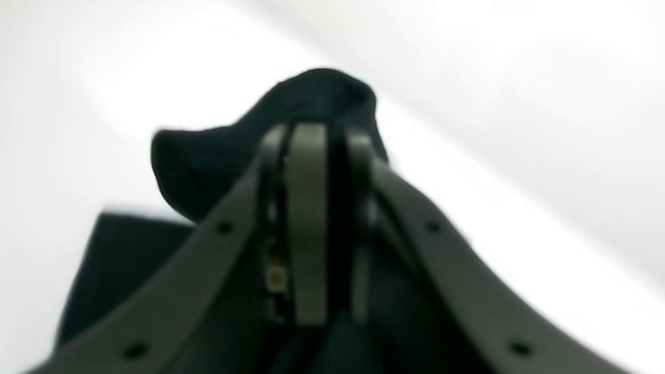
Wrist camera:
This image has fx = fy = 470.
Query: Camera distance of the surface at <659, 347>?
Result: ~0.480 m.
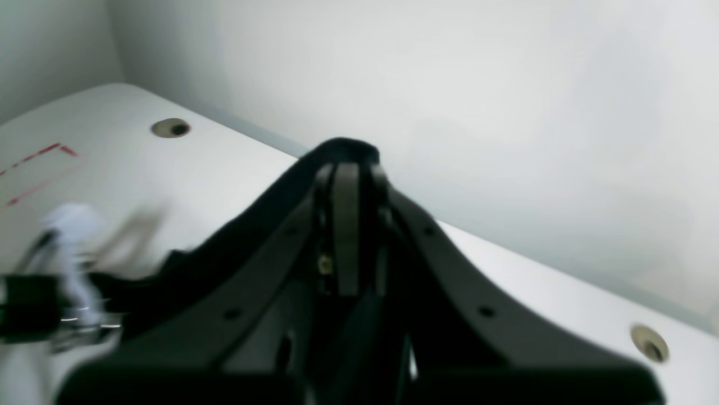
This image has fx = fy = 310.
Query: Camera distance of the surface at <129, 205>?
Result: ~0.450 m.
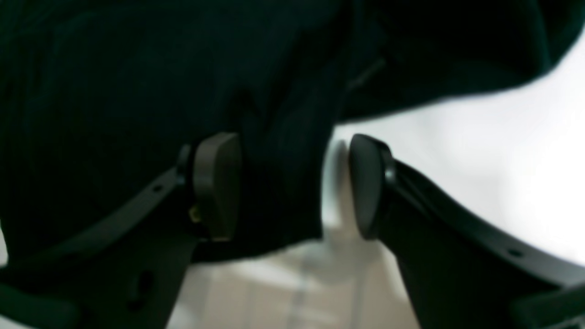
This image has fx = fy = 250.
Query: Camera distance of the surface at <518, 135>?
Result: ~0.106 m.
